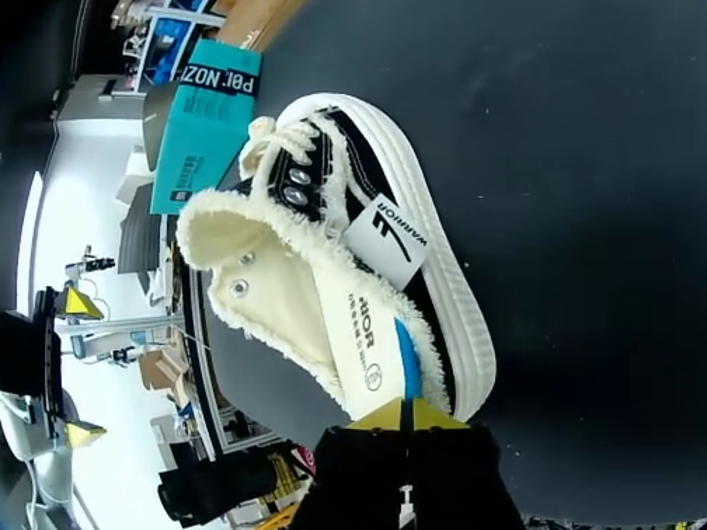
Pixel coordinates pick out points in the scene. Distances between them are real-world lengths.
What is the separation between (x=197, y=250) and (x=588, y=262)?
18.4 centimetres

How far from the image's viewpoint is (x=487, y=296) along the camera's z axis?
0.141 metres

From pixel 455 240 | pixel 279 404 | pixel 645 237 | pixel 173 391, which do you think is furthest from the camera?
pixel 173 391

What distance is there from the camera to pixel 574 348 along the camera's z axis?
10.4 centimetres

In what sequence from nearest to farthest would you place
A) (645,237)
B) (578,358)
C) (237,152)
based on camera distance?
(645,237) → (578,358) → (237,152)

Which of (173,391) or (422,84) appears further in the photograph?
(173,391)

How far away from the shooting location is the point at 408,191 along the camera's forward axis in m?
0.160

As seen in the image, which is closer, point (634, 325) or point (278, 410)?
point (634, 325)

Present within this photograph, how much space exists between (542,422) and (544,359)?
3.5cm

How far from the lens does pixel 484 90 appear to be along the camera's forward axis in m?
0.140

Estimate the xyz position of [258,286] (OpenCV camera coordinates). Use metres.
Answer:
(-0.055, 0.012, 0.164)

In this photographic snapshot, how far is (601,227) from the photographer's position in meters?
0.096

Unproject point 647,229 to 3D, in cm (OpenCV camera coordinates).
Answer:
(12.3, -1.9, 7.8)

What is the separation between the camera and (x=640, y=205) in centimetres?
8.0

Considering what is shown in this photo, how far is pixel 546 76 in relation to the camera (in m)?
0.110

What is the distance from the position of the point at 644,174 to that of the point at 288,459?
2355 mm

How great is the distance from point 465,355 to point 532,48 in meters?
0.176

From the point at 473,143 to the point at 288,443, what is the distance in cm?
216.4

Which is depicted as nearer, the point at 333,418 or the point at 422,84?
the point at 422,84

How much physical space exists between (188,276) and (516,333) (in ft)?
4.493

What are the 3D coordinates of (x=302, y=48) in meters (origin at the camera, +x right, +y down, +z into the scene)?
(-0.087, -0.307, 0.333)

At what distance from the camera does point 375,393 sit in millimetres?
126

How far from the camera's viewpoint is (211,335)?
615 millimetres
